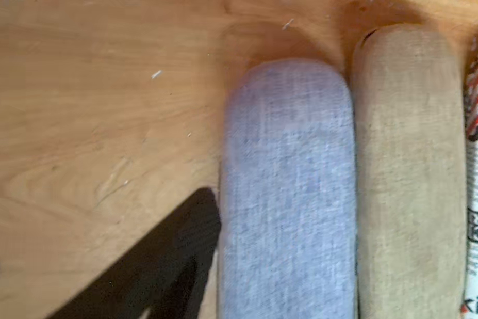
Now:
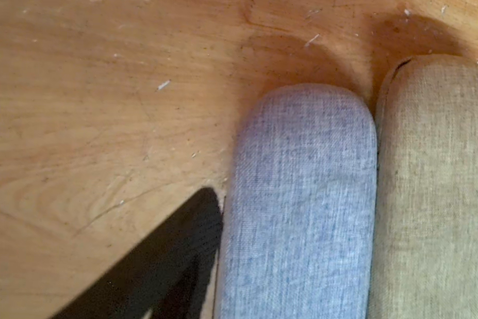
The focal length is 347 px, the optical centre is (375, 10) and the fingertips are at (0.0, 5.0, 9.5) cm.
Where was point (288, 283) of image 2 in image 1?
[282, 230]
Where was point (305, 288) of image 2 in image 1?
[298, 235]
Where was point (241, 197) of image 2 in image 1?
[234, 157]
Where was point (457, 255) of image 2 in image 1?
[430, 194]
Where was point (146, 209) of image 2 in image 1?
[149, 187]
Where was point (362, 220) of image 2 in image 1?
[344, 172]
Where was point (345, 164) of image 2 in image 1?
[324, 122]
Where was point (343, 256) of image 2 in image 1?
[330, 204]
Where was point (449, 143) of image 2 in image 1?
[414, 96]
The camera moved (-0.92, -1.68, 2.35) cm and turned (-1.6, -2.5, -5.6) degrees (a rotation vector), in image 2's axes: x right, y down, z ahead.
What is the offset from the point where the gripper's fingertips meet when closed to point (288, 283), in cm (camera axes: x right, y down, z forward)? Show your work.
Match in image 1: (282, 230)
Lens distortion: small
Without the rotation = (282, 230) rotated by (1.6, 2.5, 5.6) degrees = (280, 205)
Shift in y = 205 - 283 = -78 px
Pixels from centre = 205 - 10 = 195 px
Depth = (focal length * move down - pixels from centre * move ahead) / shift = (347 * (-1.68) - 195 * 2.35) / (-78) = (-582.96 - 458.25) / (-78) = -1041.21 / (-78) = 13.3 cm
Right of the camera ≈ -3.4 cm
Down from the camera ≈ 9.8 cm
Offset = (right, down, depth) - fingertips = (-3.4, 9.8, 13.3) - (0.0, 5.0, 9.5) = (-3.4, 4.8, 3.8) cm
Would closing now pinch that exact spot? no
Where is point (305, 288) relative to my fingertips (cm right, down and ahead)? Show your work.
Match in image 1: (298, 235)
Lens distortion: small
Without the rotation = (298, 235) rotated by (1.6, 2.5, 5.6) degrees = (294, 212)
Shift in y = 212 - 288 = -76 px
Pixels from centre = 212 - 10 = 202 px
Depth = (focal length * move down - pixels from centre * move ahead) / shift = (347 * (-1.68) - 202 * 2.35) / (-76) = (-582.96 - 474.7) / (-76) = -1057.66 / (-76) = 13.9 cm
Right of the camera ≈ -2.8 cm
Down from the camera ≈ 10.5 cm
Offset = (right, down, depth) - fingertips = (-2.8, 10.5, 13.9) - (0.0, 5.0, 9.5) = (-2.8, 5.5, 4.4) cm
Would closing now pinch that exact spot? no
